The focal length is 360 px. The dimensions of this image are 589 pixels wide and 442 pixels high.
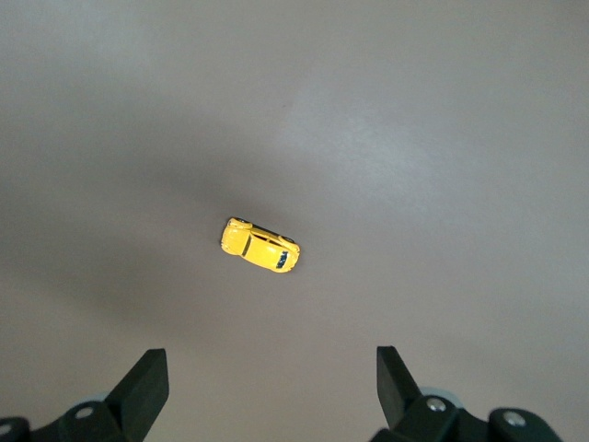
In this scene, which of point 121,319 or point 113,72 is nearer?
point 113,72

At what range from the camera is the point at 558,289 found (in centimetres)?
48.9

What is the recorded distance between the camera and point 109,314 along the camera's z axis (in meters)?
0.524

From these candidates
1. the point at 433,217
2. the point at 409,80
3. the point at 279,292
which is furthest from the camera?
the point at 279,292

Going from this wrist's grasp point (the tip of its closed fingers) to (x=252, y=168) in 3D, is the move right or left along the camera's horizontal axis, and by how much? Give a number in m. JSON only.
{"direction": "left", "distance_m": 0.048}

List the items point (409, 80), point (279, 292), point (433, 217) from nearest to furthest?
point (409, 80), point (433, 217), point (279, 292)

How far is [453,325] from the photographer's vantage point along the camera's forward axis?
0.506 m

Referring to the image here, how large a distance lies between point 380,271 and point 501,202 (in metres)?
0.183

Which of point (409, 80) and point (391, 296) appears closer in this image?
point (409, 80)

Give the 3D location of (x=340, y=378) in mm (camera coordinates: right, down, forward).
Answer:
(65, 232, 530)

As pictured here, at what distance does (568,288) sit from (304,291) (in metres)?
0.366

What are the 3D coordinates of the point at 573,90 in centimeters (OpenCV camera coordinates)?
(34.2, -16.3, 43.6)

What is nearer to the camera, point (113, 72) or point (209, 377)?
point (113, 72)

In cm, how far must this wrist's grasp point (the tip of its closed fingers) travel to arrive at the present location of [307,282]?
34.0

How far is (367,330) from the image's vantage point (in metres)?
0.513

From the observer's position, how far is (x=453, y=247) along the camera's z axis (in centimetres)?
48.3

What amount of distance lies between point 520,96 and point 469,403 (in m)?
0.440

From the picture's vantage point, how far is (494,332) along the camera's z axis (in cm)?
50.6

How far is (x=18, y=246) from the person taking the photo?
1.666 ft

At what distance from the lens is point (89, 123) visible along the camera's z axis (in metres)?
0.469

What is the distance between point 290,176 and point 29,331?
0.461 m

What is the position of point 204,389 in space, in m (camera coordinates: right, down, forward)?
(-0.141, 0.256, 0.543)

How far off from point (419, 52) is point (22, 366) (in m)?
0.729

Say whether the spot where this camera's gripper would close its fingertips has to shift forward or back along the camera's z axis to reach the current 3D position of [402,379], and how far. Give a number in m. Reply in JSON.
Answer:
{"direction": "back", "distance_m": 0.045}

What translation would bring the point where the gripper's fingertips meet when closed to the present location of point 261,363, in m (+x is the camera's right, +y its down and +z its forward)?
(-0.041, 0.151, 0.367)

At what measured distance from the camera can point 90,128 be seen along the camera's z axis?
1.544ft

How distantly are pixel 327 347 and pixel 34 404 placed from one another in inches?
18.67
